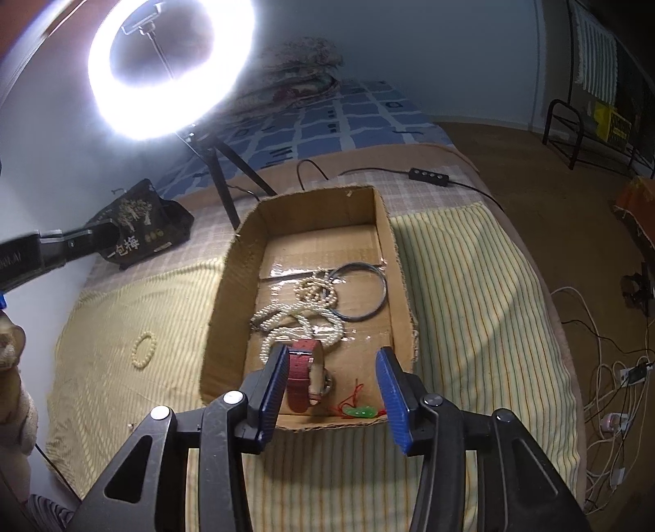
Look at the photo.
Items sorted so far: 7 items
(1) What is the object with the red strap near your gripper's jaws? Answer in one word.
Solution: Watch
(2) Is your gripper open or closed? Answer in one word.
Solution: Open
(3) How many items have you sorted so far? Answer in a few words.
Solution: 7 items
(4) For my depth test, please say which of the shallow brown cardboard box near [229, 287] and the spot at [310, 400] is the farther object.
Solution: The shallow brown cardboard box near [229, 287]
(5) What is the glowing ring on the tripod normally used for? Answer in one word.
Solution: Lighting
